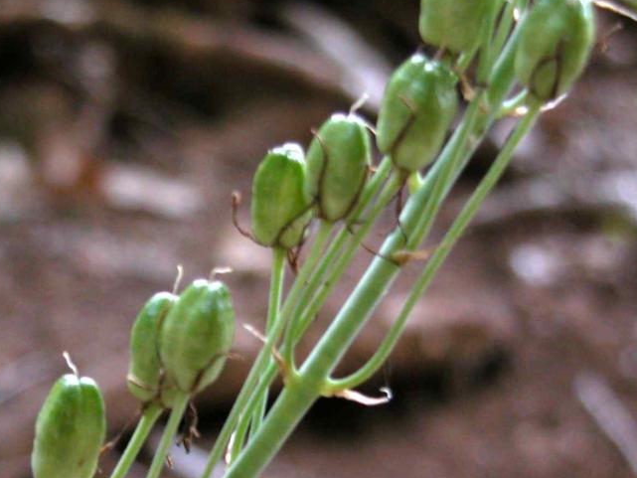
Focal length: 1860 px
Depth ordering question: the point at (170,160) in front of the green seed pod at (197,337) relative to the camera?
no
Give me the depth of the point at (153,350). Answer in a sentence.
Looking through the camera, the point at (153,350) is about 18.1 cm away.
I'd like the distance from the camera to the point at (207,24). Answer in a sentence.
From the viewpoint of this photo, the point at (207,24) is 64.1 cm away.
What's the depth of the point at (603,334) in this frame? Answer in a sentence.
The camera sees the point at (603,334) at a depth of 53.7 cm.
